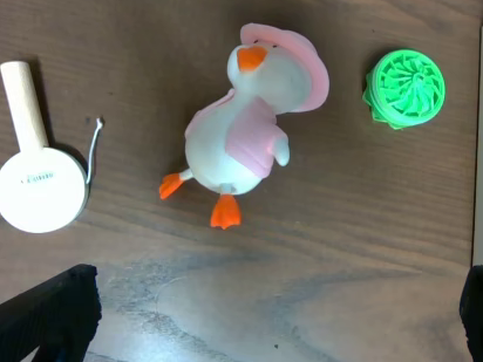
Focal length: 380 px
Gripper-to-pink hat at (254, 32) alignment offset, please.
[a] 1 centimeter left, then 4 centimeters down
[b] 1 centimeter left, then 4 centimeters up
[b] 1 centimeter left, then 4 centimeters up
Is the duck toy at (237, 141) positioned less than 8 centimeters from the arm's fingertips?
[a] Yes
[b] No
[b] No
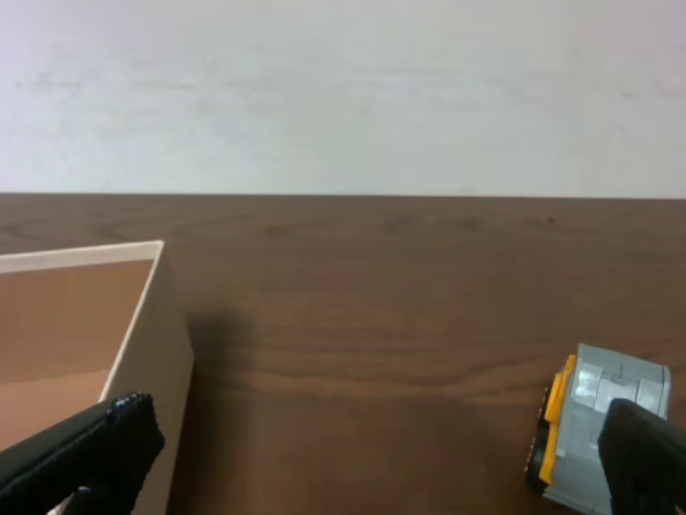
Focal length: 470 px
Is the box at (48, 329) positioned less than 20 centimeters from the arm's fingertips?
[a] No
[b] Yes
[a] No
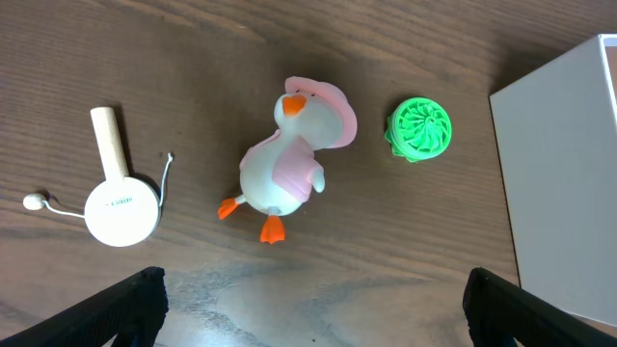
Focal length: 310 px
Is the duck toy at (281, 173) positioned less than 20 centimeters from the arm's fingertips?
[a] No
[b] Yes
[b] Yes
